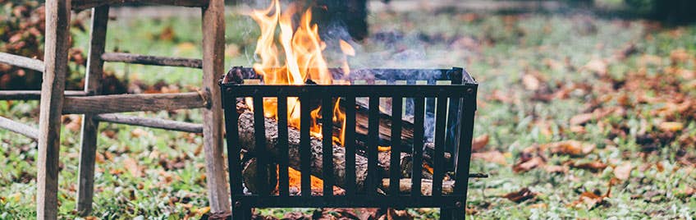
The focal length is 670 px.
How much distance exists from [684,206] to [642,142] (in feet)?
4.29

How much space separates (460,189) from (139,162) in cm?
231

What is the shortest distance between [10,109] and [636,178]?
425 centimetres

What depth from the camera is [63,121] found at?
15.5 ft

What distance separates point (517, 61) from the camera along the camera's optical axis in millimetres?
7531

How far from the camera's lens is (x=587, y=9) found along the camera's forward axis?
1181 centimetres

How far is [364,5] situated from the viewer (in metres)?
5.20

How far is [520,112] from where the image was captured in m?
5.53

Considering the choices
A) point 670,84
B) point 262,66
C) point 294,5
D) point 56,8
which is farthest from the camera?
point 670,84

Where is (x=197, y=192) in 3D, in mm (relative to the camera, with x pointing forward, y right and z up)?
(3662, -822, -450)

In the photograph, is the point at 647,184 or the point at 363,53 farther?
the point at 363,53

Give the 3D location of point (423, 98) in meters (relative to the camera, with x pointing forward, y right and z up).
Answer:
(2.39, 0.27, 0.04)

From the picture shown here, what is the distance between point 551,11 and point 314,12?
8.02 meters

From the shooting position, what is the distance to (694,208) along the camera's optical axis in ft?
10.8

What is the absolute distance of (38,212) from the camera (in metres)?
2.45

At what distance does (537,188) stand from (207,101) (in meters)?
1.96

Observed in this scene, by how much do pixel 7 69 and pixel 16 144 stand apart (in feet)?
3.56

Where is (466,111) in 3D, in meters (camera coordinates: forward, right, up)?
(2.42, 0.43, 0.00)

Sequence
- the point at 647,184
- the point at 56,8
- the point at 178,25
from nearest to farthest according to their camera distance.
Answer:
the point at 56,8 < the point at 647,184 < the point at 178,25

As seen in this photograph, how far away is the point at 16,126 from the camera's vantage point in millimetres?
2531

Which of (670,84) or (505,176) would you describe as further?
(670,84)

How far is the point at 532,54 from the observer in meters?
7.95
